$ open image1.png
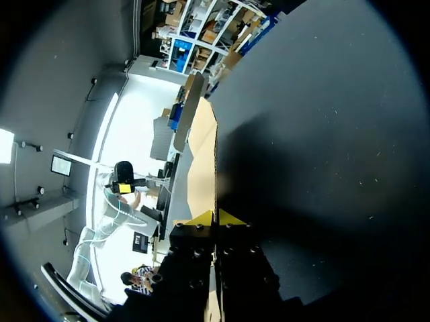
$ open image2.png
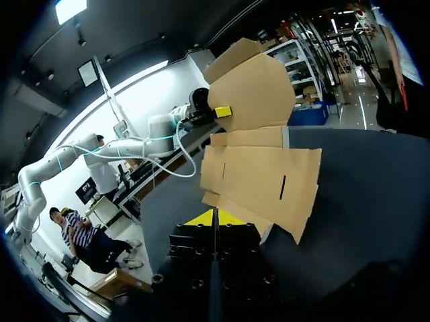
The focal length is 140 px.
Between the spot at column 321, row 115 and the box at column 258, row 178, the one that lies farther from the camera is the spot at column 321, row 115.
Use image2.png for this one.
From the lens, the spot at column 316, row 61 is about 5.0 feet away.
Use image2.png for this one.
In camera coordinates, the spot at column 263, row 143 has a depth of 0.9 feet.
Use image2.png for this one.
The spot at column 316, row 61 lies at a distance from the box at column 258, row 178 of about 9.1 feet.
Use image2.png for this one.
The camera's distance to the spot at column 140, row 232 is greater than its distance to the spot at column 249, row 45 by 5.4 feet.
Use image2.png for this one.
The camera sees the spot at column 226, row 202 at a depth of 1.2 feet.
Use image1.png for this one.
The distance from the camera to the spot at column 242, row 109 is 0.8 feet.
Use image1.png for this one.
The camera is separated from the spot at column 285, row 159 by 0.4 feet.
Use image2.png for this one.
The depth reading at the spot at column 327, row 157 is 1.0 feet.
